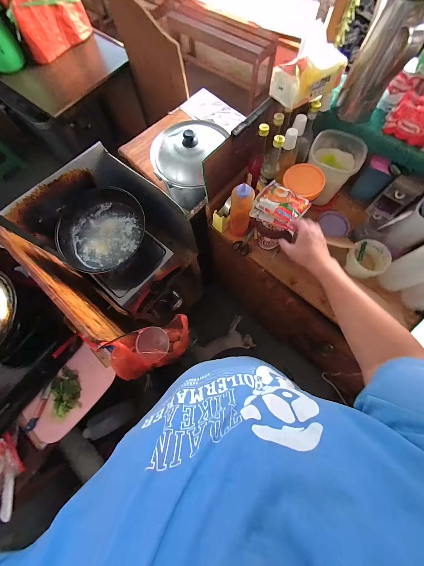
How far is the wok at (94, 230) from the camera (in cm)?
75.4
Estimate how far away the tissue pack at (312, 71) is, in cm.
59.3
